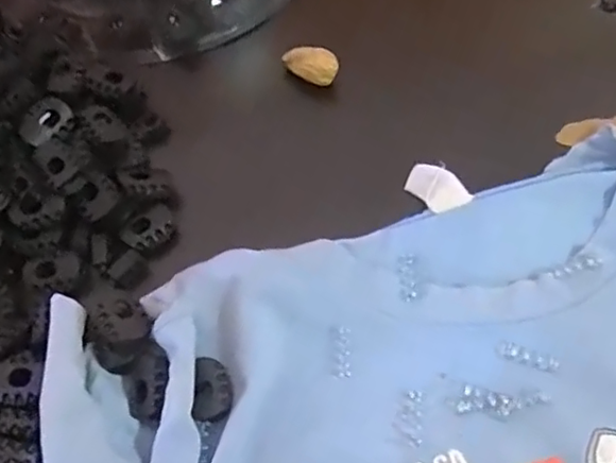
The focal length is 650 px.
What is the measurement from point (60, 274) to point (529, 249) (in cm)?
18.1

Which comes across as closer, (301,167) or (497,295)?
(497,295)

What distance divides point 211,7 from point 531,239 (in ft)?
0.604

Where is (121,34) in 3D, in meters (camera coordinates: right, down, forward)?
(-0.085, -0.089, 0.295)

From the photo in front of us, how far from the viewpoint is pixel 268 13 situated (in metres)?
0.329

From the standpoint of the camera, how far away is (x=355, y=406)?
227mm

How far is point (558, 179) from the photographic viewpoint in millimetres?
264

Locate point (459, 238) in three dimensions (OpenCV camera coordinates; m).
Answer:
(0.059, 0.003, 0.254)

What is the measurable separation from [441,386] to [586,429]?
50mm

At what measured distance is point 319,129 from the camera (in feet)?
1.172

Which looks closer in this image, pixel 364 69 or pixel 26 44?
pixel 26 44

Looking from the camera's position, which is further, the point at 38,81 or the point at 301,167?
the point at 301,167

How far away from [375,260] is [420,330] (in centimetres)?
3.1

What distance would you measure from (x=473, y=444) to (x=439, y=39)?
0.807 feet

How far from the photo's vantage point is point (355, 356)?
0.234 m

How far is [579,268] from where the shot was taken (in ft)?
0.812

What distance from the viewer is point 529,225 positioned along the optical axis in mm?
258

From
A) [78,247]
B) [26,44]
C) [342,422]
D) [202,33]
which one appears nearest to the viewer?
[342,422]

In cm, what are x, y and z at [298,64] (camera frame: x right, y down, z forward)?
(-0.4, -7.6, 29.4)

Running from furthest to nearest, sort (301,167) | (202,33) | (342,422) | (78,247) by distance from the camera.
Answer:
(301,167) > (202,33) > (78,247) > (342,422)

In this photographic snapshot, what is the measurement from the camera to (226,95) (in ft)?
1.074

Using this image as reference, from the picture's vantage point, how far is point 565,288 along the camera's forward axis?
245 millimetres

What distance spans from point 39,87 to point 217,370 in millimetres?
139
